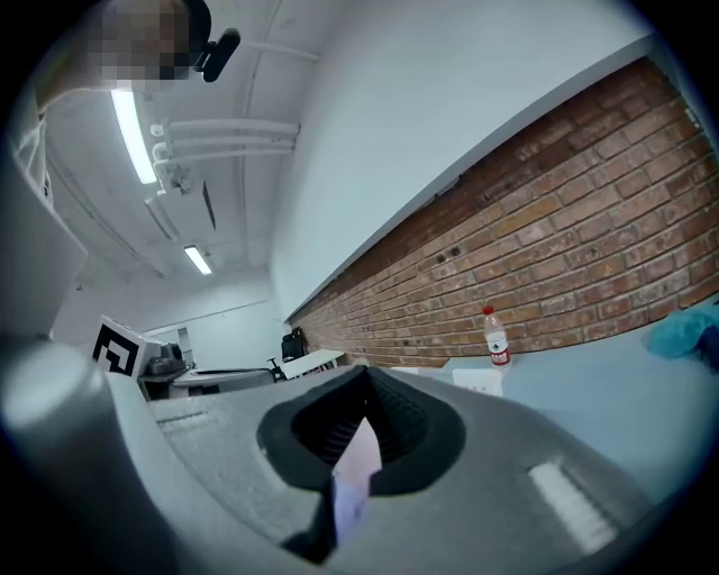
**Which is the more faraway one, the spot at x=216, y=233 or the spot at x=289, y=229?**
The spot at x=216, y=233

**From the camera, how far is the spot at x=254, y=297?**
3.81 m

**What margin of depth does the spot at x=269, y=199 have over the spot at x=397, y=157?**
1.72 m

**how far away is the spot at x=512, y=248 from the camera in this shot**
0.44 m

